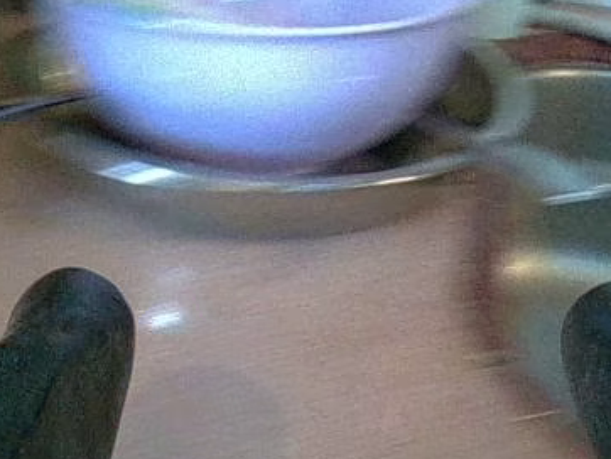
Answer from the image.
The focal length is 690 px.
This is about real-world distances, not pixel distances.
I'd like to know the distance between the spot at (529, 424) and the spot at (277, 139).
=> 10.8 centimeters
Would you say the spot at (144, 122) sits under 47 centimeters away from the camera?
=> Yes
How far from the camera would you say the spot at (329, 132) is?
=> 21.0 centimeters
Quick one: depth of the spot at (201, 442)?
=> 15.1 centimeters
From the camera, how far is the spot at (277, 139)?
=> 20.8 centimeters
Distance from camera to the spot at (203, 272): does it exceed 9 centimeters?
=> Yes
